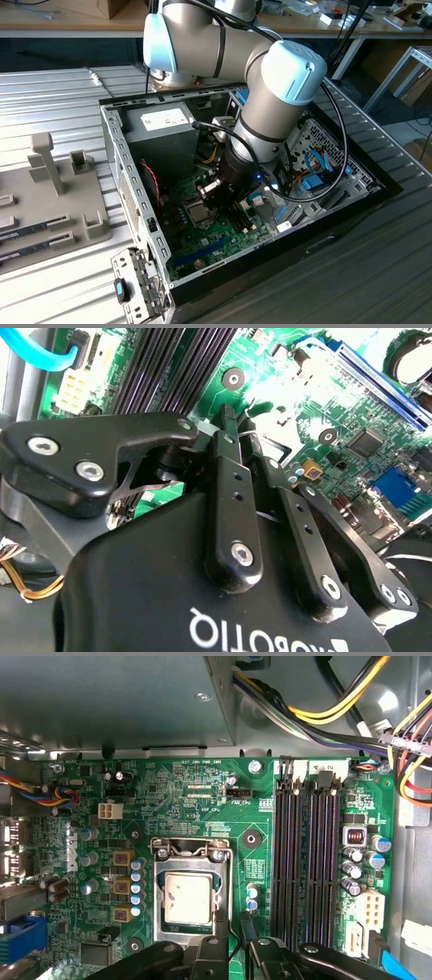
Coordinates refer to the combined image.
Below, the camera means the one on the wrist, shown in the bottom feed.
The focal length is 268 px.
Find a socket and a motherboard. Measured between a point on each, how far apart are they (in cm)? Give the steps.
Socket: at (190, 886), depth ≈ 16.8 cm
Motherboard: at (183, 797), depth ≈ 17.3 cm
Offset in the image plane ≈ 5.6 cm
Depth offset = 17.3 - 16.8 = 0.5 cm
Straight-line distance = √(offset in the image plane² + depth offset²) = √(5.6² + 0.5²) = 5.6 cm
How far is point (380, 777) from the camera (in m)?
0.155
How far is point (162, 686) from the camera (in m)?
0.092
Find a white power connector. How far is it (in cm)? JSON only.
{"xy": [370, 909], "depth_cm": 14.7}
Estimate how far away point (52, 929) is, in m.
0.191
